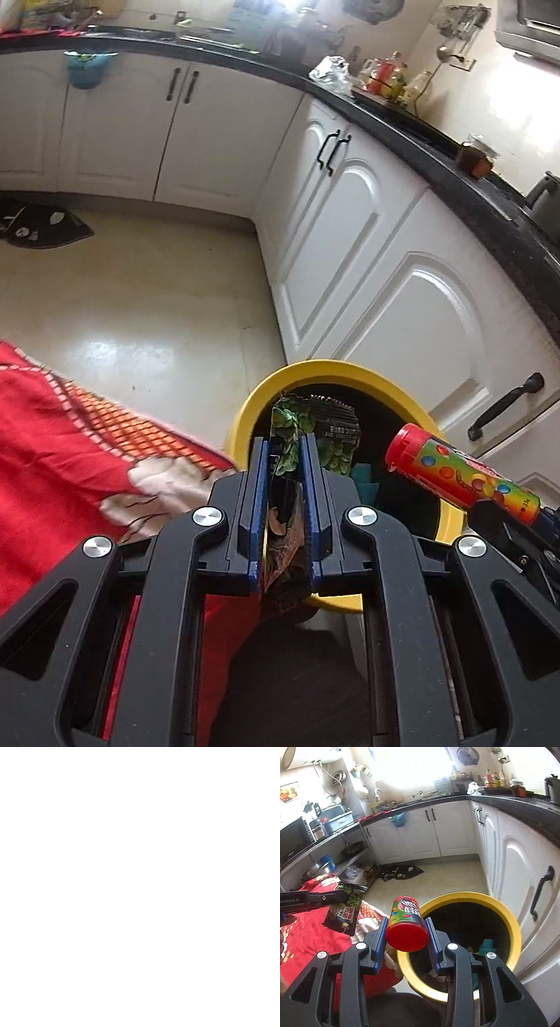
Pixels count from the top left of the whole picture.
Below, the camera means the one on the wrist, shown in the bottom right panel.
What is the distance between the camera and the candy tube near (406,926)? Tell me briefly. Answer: About 0.091 metres.
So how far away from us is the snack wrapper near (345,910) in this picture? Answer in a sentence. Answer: It's 0.163 metres away.
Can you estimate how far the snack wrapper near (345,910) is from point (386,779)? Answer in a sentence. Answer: I'd say 2.058 metres.
